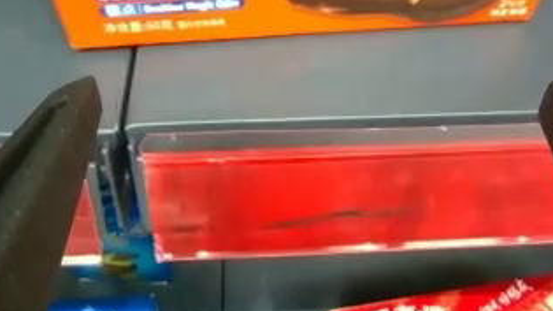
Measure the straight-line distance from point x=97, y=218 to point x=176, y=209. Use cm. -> 3.1 centimeters
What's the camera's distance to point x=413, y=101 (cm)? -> 20.2 centimeters
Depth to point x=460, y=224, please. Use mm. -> 205 millimeters
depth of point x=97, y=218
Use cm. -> 20.5 centimeters
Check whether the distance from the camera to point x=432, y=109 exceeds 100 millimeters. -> yes
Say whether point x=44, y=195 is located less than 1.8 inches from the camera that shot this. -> no
